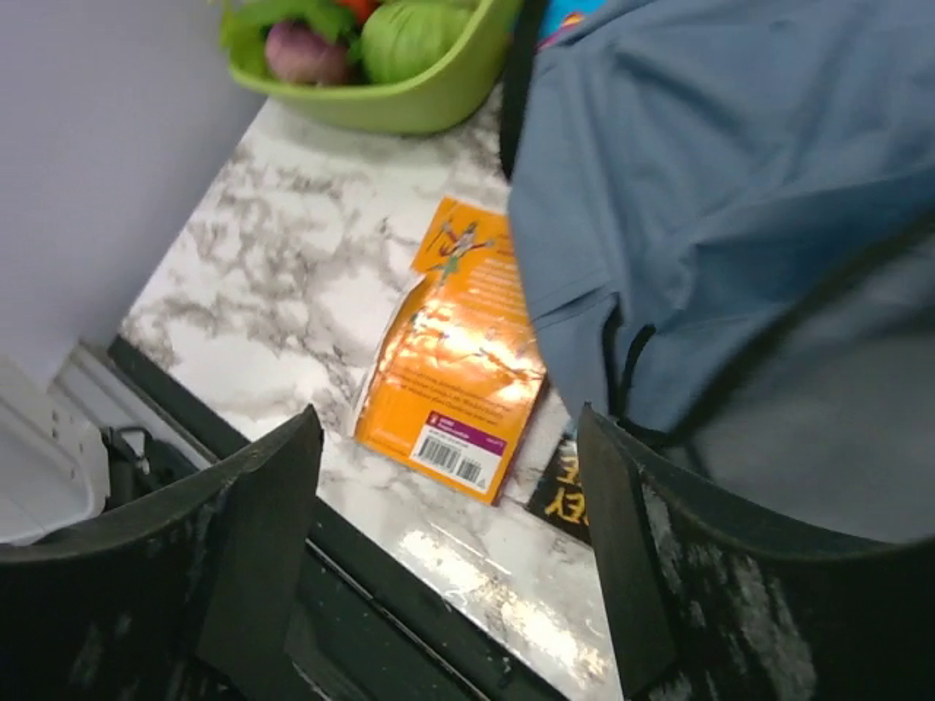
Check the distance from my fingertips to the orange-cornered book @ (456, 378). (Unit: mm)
249 mm

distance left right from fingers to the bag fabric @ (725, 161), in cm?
14.5 cm to the right

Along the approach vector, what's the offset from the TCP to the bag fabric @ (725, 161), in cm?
19.7 cm

